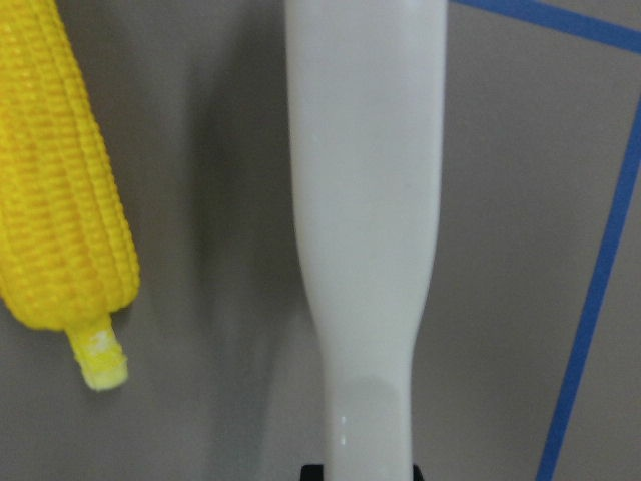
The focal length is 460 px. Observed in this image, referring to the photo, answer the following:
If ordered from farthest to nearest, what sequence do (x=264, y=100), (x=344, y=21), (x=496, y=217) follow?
(x=496, y=217), (x=264, y=100), (x=344, y=21)

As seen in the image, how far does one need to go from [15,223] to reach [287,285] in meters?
0.113

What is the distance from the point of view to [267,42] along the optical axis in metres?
0.204

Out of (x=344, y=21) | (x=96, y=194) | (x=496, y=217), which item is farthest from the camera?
(x=496, y=217)

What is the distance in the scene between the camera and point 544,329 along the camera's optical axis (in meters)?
0.245

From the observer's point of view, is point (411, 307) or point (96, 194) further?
point (96, 194)

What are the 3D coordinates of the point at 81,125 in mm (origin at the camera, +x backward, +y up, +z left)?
(-174, 43, 90)

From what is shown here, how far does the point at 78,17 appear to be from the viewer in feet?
0.631

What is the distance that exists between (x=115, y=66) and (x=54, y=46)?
0.099 feet

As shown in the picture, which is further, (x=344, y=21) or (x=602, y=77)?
(x=602, y=77)

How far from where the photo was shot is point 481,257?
234 millimetres

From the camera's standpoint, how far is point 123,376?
7.79 inches

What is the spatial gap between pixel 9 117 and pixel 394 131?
13.6cm

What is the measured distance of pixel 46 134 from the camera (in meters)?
0.165

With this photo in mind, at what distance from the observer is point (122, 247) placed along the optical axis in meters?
0.184

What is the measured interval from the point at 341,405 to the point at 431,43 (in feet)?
0.302

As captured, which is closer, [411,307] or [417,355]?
[411,307]

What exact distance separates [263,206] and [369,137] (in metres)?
0.116

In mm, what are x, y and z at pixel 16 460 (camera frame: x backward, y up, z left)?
(-221, -106, 146)

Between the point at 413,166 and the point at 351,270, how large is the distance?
0.094ft

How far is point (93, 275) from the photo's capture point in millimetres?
174

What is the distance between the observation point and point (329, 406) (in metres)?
0.124

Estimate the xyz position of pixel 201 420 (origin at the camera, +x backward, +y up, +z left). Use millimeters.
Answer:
(-229, -90, 59)
